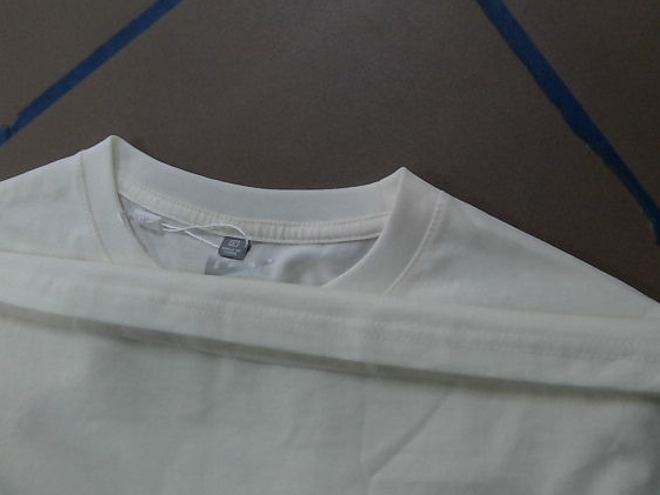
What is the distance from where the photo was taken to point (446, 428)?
0.258m

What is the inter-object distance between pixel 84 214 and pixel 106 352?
7.8 centimetres

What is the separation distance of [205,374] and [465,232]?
152 mm

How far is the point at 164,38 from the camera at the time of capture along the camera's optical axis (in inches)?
12.28

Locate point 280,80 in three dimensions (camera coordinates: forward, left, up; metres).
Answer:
(0.293, 0.027, 0.090)

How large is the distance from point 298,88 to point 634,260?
186 mm

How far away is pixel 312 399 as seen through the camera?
0.275 m

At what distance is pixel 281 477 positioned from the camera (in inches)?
10.78

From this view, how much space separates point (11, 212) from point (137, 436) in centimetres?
14.9

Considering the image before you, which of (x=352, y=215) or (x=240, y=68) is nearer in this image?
(x=352, y=215)

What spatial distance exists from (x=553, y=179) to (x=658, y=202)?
0.046 metres

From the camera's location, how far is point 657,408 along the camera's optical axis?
0.774 ft

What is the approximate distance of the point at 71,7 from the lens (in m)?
0.328

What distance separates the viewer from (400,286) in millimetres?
269

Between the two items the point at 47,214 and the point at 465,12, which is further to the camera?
the point at 47,214

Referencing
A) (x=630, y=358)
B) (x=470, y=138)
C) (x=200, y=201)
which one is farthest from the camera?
(x=200, y=201)

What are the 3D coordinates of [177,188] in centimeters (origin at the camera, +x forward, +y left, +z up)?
(30.0, 8.4, 3.2)

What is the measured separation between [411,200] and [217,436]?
15.7 centimetres

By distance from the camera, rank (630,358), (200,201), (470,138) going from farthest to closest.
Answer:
1. (200,201)
2. (470,138)
3. (630,358)

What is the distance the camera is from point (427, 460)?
0.259 meters

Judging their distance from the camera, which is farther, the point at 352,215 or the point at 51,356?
the point at 51,356

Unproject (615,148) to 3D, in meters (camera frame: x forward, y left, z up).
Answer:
(0.250, -0.133, 0.046)

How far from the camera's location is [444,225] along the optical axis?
0.873 ft
